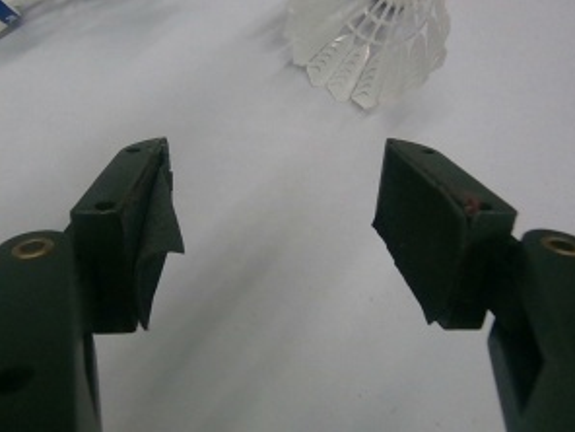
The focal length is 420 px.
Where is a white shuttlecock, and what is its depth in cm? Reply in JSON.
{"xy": [368, 28], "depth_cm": 19.6}
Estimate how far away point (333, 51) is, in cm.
19.0
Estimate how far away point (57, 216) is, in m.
0.152
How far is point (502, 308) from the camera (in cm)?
7.6
